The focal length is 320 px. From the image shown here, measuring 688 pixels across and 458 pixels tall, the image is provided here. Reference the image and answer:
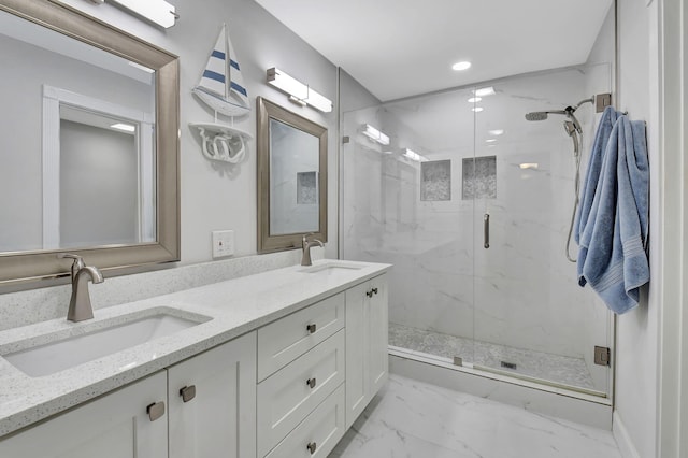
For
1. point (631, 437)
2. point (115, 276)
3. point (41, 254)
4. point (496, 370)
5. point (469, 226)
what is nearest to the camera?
point (41, 254)

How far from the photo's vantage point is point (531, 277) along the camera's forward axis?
2.52 metres

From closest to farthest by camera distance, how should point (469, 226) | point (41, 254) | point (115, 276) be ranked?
point (41, 254), point (115, 276), point (469, 226)

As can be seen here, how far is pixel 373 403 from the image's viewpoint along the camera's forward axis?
1.99 m

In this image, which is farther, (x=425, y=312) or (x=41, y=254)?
(x=425, y=312)

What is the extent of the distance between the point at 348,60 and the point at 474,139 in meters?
1.18

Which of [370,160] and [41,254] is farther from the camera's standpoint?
[370,160]

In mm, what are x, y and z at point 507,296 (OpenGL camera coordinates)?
(1330, -545, -2602)

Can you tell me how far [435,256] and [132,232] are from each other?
2.28m

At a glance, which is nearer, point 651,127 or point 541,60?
point 651,127

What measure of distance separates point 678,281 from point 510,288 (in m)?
1.50

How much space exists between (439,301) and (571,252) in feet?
3.51

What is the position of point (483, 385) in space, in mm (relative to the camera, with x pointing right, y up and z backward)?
(908, -1020, -2090)

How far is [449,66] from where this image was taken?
253 centimetres

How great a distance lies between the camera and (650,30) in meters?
1.24

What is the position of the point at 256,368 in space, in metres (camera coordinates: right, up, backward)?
(-0.28, -0.44, -1.02)

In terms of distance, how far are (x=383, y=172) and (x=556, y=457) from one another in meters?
2.24

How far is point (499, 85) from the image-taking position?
243 cm

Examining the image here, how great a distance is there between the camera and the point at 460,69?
258 centimetres

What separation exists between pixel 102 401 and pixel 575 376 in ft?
8.44

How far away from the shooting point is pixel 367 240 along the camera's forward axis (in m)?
2.91

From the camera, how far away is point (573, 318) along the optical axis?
93.7 inches

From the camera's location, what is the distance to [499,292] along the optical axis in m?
2.62
